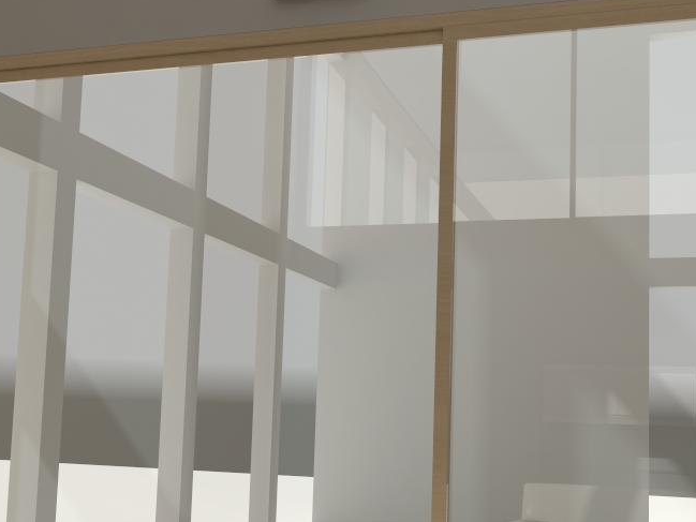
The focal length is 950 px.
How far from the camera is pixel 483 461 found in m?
3.08

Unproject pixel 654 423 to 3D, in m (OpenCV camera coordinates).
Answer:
(0.96, 0.51, 2.94)

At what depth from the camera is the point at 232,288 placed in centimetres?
348

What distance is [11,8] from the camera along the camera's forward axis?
3.95 m

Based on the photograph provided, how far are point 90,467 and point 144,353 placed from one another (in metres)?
0.48

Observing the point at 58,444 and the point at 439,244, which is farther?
the point at 58,444

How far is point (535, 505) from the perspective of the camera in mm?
3006

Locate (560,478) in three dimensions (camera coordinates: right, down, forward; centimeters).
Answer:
(68, 69, 300)

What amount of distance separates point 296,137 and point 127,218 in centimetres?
74

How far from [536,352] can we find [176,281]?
1357 millimetres

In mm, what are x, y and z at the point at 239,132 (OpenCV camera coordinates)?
(-403, -477, 3571)

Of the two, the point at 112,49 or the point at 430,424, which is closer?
the point at 430,424

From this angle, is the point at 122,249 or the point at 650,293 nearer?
the point at 650,293

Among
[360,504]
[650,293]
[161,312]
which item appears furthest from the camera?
[161,312]

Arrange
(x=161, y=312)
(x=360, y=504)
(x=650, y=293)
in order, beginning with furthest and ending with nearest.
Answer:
(x=161, y=312)
(x=360, y=504)
(x=650, y=293)

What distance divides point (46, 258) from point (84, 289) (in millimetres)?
217

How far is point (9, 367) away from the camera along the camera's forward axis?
12.2 feet

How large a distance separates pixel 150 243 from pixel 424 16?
1304 millimetres

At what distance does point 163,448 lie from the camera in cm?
346

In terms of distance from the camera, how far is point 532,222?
316 cm

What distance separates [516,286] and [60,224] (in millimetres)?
1803

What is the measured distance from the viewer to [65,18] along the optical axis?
3.85 metres

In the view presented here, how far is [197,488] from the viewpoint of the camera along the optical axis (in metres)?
3.39
